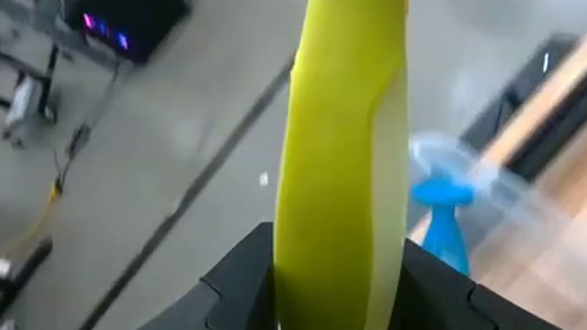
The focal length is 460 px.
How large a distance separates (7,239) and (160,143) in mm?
1495

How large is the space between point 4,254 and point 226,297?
344.0 centimetres

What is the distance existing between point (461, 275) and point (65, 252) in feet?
9.141

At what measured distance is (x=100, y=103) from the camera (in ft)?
9.458

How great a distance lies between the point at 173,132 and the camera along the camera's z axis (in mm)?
2282

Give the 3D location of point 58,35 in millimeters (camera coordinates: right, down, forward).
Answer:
(-1341, -737, 2580)

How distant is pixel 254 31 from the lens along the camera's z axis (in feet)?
7.097

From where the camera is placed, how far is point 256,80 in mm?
2030

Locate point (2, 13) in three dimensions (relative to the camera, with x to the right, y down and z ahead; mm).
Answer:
(-1774, -924, 2745)

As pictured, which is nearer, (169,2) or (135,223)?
(135,223)

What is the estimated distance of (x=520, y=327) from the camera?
0.061m

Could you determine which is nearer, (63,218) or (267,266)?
(267,266)

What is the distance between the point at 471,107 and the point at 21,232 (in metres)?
2.805

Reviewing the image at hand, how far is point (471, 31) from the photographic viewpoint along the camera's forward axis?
1434 millimetres

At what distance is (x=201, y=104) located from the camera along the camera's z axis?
7.261 feet

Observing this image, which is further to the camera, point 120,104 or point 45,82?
point 45,82

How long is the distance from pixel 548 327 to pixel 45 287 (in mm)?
2895

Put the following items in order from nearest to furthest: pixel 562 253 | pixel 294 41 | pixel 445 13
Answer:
pixel 562 253 < pixel 445 13 < pixel 294 41

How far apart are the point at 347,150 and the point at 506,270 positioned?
0.301m

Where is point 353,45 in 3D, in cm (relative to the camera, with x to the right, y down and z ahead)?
(0.9, -1.8, 7.0)

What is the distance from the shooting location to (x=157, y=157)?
7.493 ft

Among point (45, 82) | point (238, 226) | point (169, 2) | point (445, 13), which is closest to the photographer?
point (445, 13)

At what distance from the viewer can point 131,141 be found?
249.0 cm
